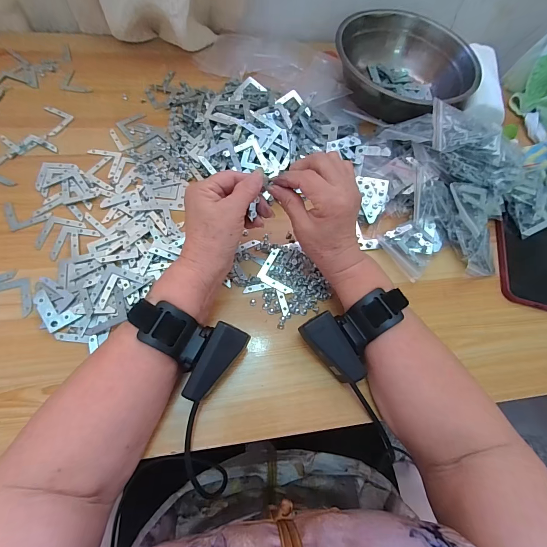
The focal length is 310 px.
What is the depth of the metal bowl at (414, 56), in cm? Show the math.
Endpoints: (342, 66), (481, 66)
Real size ≈ 21.2 cm
Size in the image = 481 − 342 = 139 px
Depth = focal length × real size ÷ size in the image = 310 × 21.2 ÷ 139 = 47.3 cm
